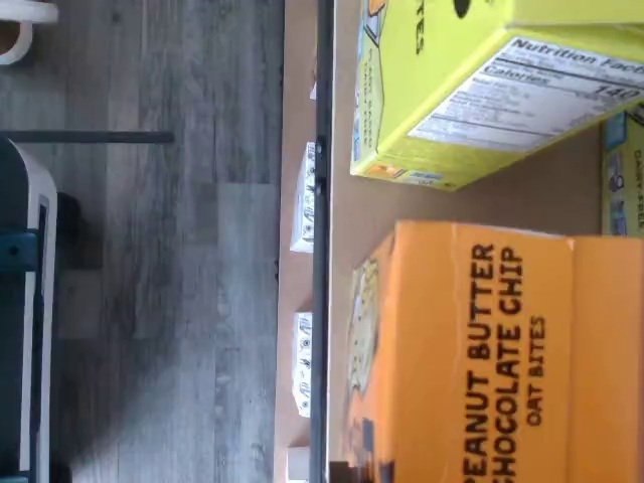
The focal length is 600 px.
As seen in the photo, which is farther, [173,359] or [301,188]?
[173,359]

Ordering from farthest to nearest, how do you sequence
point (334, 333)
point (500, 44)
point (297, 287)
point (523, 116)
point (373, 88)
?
1. point (297, 287)
2. point (334, 333)
3. point (373, 88)
4. point (523, 116)
5. point (500, 44)

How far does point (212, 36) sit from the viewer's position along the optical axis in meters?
1.013

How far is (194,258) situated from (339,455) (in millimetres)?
763

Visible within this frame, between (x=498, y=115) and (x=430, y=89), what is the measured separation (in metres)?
0.021

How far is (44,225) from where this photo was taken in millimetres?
675

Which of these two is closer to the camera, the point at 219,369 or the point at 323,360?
the point at 323,360

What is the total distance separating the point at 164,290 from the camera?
0.966 meters

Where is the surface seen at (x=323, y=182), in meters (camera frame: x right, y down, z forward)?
(-0.003, -0.033, 0.283)

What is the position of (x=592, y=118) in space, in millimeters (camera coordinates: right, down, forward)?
(69, -36, 162)

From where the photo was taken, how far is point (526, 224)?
0.904 ft

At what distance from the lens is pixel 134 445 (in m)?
0.938

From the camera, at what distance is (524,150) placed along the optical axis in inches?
7.76

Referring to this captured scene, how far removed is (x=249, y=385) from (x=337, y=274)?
0.746 metres

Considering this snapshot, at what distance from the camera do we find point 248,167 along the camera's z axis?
1.001 meters

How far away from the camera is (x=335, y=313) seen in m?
0.259

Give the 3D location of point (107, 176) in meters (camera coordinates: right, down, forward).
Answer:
(-0.356, -0.121, 0.972)

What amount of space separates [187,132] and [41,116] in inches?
8.99

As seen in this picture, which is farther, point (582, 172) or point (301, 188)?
point (301, 188)

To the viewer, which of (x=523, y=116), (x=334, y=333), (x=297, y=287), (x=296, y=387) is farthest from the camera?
(x=297, y=287)

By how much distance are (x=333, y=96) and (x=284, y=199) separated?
2.183 feet

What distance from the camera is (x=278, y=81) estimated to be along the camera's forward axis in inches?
40.19

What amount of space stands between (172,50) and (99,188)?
0.840 ft
